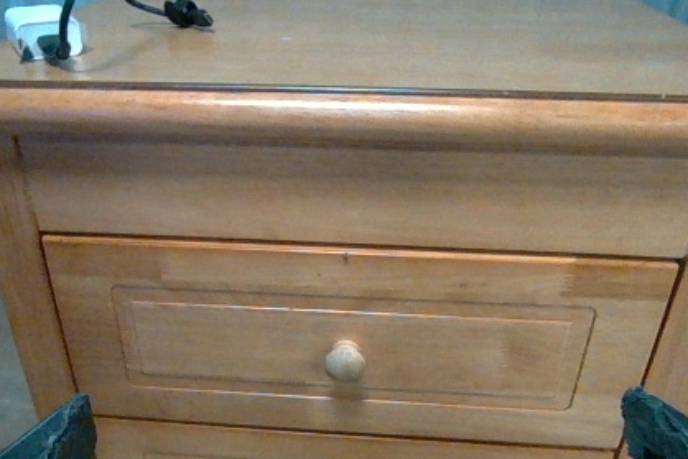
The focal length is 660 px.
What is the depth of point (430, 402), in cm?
43.5
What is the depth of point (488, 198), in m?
0.356
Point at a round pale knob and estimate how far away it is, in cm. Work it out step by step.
Pixel: (343, 359)
Opposite edges: (345, 339), (345, 382)
Size in pixels = 382 - 339 = 43 px
True size: about 2.6 cm
Depth = focal length * true size / size in pixels = 660 * 2.6 / 43 = 39.9 cm
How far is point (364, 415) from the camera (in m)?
0.446
